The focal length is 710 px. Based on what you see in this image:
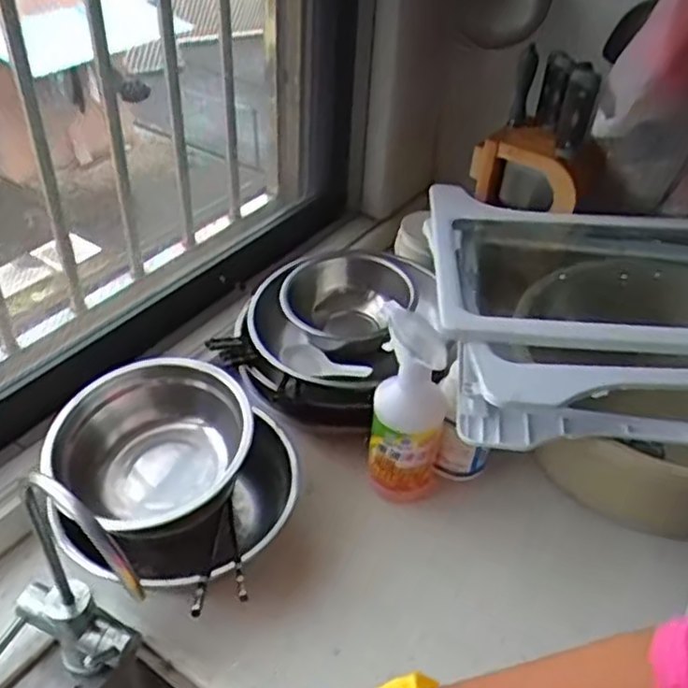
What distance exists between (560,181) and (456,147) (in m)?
0.279

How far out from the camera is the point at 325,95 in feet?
3.297

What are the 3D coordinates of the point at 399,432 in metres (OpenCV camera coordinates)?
(0.055, 0.087, 0.701)

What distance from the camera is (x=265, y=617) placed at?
657mm

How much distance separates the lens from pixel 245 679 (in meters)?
0.619

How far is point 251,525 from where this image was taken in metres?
0.727

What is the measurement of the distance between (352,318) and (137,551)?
1.183 ft

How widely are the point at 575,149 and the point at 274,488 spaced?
0.539 metres

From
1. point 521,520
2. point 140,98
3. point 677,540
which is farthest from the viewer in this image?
point 140,98

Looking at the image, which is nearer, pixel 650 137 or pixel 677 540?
pixel 677 540

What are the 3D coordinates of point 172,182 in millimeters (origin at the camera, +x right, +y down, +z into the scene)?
(-244, -229, 1013)

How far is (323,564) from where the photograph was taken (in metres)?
0.773

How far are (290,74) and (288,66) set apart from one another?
13 mm

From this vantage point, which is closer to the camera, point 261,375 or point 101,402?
point 101,402

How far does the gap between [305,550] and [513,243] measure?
1.524 feet

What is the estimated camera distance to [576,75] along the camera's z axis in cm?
83.4

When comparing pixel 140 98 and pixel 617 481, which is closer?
pixel 617 481

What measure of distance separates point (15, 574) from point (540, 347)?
54.0 centimetres

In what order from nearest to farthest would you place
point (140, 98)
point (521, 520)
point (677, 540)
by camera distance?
point (677, 540), point (521, 520), point (140, 98)

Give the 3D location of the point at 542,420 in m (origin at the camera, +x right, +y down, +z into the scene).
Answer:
(0.184, 0.071, 0.661)

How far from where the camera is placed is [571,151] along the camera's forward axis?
34.08 inches

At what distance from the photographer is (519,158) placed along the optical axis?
36.06 inches

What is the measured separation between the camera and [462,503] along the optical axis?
0.803 metres
